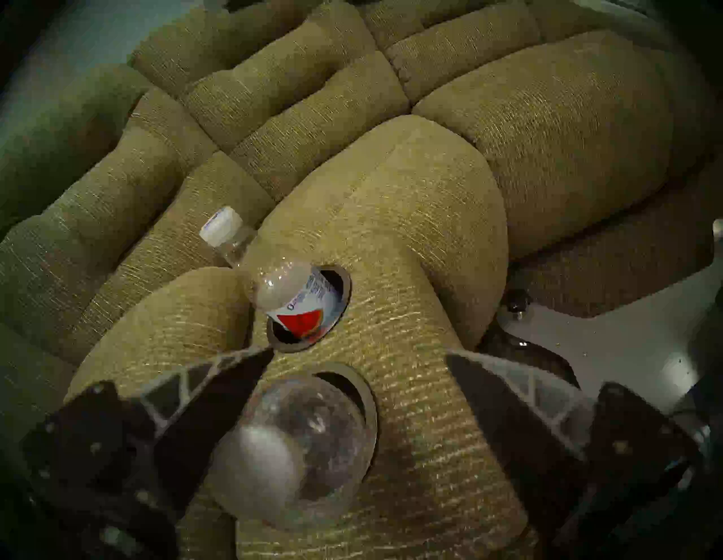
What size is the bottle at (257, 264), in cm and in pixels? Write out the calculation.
Real size ≈ 13.9 cm
Edges: (204, 225), (333, 322)
Size in the image = sqrt((333 - 204)^2 + (322 - 225)^2) = 161 px
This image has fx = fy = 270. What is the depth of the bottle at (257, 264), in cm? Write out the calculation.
Depth = focal length * real size / size in the image = 270 * 13.9 / 161 = 23.3 cm
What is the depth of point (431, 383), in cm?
17.8
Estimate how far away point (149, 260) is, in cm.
51.2
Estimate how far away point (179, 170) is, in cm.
60.9
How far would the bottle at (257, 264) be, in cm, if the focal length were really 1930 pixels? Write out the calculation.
Depth = focal length * real size / size in the image = 1930 * 13.9 / 161 = 166.6 cm
